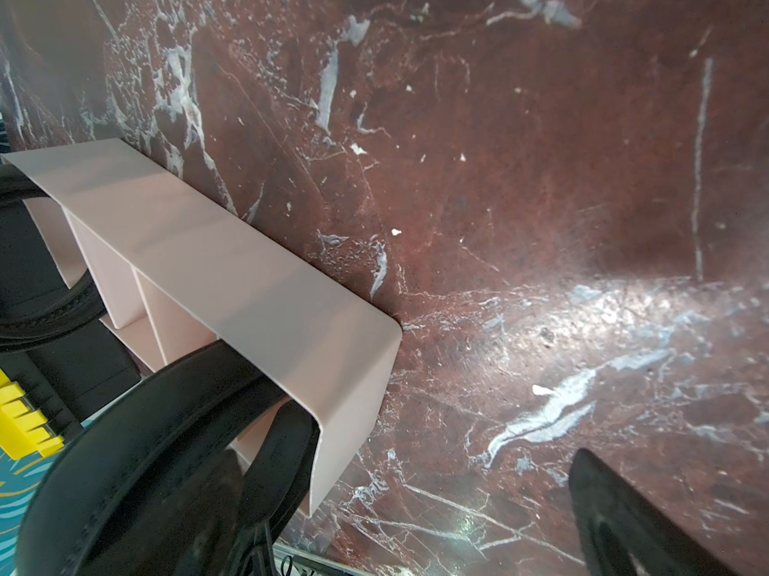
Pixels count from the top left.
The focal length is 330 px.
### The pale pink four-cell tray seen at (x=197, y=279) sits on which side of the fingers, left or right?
Left

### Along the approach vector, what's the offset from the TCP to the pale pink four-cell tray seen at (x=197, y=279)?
9.6 centimetres

